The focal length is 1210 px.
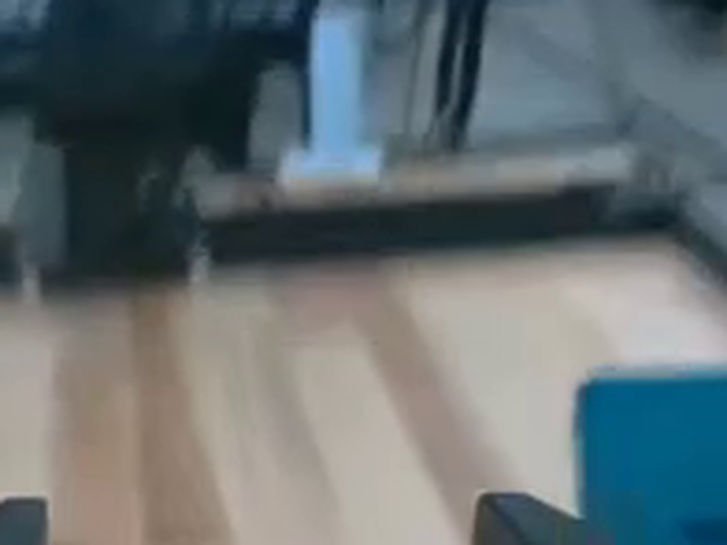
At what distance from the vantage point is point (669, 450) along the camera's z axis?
51.1 cm

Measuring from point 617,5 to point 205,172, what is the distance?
1640 millimetres

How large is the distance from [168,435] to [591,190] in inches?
14.42

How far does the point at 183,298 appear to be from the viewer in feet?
2.227

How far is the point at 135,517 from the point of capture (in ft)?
1.593

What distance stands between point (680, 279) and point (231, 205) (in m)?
0.266

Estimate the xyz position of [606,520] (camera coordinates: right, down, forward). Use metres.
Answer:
(0.091, 0.096, 0.483)

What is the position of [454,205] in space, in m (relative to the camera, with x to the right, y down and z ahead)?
(0.053, -0.041, 0.780)

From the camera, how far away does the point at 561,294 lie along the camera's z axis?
69.7 centimetres

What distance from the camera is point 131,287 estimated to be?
688mm

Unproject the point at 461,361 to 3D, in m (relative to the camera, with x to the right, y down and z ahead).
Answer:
(0.046, 0.045, 0.619)

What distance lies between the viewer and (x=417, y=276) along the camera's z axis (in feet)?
2.341

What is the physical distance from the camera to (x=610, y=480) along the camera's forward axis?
49.7cm

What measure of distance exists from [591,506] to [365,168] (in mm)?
366

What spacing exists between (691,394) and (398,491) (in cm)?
12.3

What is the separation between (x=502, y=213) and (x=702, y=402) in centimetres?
29.7

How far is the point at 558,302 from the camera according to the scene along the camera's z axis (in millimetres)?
686

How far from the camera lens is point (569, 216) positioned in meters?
0.802
